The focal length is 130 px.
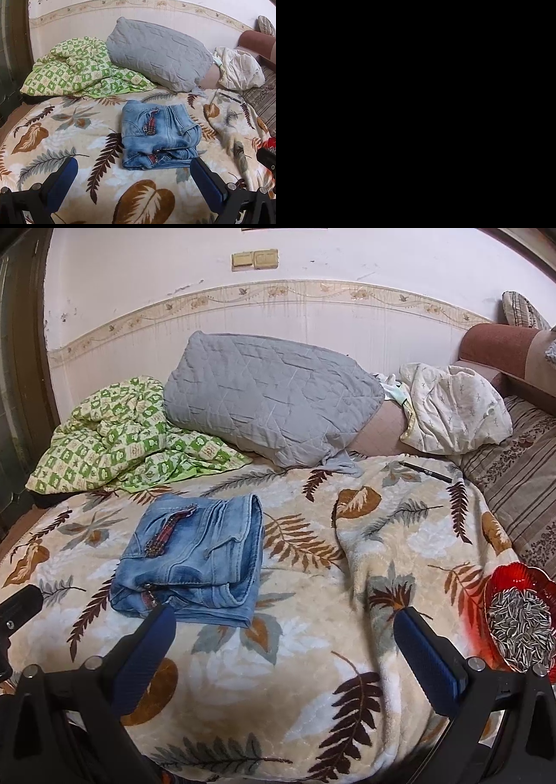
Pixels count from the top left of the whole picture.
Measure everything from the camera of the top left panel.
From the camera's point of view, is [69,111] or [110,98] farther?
[110,98]

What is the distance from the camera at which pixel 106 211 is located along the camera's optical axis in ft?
0.66

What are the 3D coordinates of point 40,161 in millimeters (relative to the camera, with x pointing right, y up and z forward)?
(-262, -130, 265)

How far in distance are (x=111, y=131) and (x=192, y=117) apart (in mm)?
305

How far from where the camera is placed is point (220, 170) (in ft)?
0.94

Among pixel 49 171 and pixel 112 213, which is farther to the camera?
pixel 49 171

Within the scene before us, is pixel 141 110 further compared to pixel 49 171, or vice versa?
pixel 141 110

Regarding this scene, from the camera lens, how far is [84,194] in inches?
8.84

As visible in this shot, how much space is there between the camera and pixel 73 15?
2.484 ft

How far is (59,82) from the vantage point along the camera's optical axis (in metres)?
0.53

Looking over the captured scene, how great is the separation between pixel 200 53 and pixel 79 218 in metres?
0.84

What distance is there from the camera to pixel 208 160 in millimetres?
316

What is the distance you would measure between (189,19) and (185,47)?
1.397ft

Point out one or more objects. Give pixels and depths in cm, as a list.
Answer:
- green checked quilt (77, 68): 56.7 cm
- grey quilted pillow (155, 53): 61.2 cm
- leaf-print blanket (81, 140): 35.0 cm
- pants (159, 136): 29.2 cm
- cream printed cloth (238, 68): 65.3 cm

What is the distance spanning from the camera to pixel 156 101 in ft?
1.86

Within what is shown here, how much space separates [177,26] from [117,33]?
481 mm

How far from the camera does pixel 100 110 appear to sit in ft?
1.59

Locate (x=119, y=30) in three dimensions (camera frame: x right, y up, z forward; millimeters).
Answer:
(-105, 492, 680)
